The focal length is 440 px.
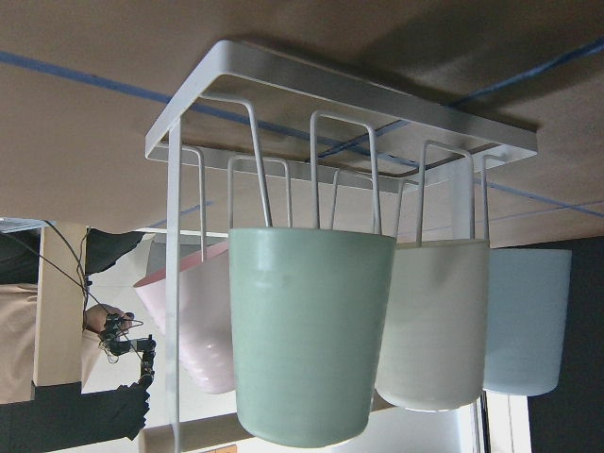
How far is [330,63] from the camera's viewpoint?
0.203 meters

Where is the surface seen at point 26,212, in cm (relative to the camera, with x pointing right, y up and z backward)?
(-31.2, 1.8, -49.5)

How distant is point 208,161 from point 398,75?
0.486 feet

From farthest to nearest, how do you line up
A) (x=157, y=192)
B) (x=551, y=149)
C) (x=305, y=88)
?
1. (x=157, y=192)
2. (x=551, y=149)
3. (x=305, y=88)

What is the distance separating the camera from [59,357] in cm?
107.4

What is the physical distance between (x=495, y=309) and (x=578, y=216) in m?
0.489

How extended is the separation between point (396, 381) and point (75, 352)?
1.093m

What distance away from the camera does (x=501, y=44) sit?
0.190 metres

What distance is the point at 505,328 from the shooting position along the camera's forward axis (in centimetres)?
24.9

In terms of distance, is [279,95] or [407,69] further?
[279,95]

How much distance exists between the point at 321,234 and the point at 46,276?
3.713 ft

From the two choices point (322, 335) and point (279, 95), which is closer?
point (322, 335)

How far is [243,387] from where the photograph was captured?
0.582 ft

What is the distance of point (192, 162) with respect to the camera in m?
0.299

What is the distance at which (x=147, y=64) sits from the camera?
0.198 metres

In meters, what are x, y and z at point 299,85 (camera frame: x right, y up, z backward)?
(-0.001, 0.064, -0.195)

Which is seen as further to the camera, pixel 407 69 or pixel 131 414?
pixel 131 414

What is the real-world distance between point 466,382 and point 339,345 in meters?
0.091

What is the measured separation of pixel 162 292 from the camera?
0.825ft

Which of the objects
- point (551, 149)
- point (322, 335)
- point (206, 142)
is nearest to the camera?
point (322, 335)

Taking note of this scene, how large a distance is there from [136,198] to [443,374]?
13.65 inches

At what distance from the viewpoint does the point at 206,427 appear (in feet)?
0.704

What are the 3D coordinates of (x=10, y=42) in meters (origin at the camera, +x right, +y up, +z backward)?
(-0.119, 0.076, -0.178)
